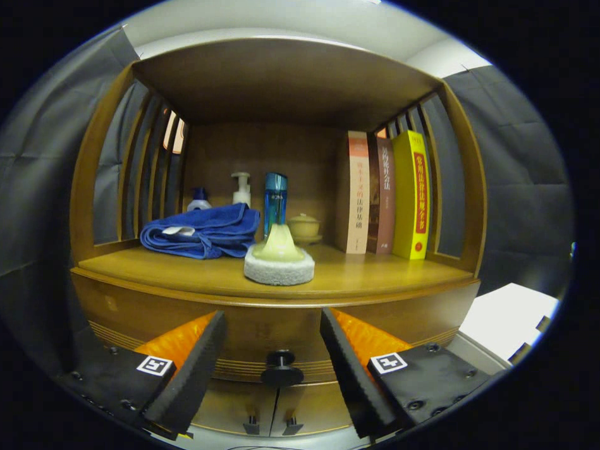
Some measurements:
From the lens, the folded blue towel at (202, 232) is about 29 centimetres away.
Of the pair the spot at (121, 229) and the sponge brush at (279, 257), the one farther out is the spot at (121, 229).
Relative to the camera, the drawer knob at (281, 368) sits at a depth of 13 centimetres.
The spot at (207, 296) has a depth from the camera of 17 centimetres.
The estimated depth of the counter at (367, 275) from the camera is 25 centimetres.
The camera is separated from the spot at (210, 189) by 53 centimetres.
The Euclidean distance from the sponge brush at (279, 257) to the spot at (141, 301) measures 16 centimetres.
